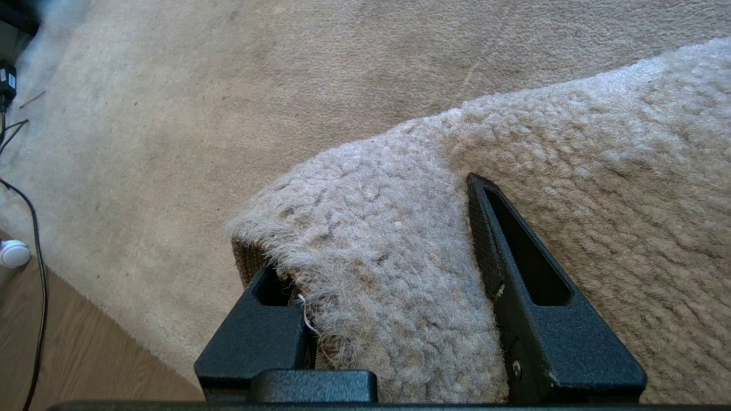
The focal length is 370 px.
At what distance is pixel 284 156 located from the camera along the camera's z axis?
517 mm

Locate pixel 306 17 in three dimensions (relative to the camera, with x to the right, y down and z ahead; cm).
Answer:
(-9.5, -30.7, 58.4)

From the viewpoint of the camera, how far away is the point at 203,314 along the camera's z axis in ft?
1.672

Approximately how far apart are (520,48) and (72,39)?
1.296 metres

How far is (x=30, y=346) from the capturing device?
0.721m

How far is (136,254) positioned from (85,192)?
28.5 cm

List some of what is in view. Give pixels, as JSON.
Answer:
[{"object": "pale grey short-pile rug", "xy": [571, 142]}]

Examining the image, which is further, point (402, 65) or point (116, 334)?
point (116, 334)

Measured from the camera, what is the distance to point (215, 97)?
64.5cm

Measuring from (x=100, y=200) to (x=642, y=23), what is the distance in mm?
906

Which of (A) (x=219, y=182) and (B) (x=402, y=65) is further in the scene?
(A) (x=219, y=182)

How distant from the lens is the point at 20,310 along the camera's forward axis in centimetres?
78.3

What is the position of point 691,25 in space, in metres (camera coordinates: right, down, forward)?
(0.277, -0.158, 0.311)

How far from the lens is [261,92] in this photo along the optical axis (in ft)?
1.915

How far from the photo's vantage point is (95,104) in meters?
0.885

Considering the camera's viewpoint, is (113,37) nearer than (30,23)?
Yes

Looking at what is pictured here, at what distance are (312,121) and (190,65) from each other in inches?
14.80

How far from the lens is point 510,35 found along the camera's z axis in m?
0.396
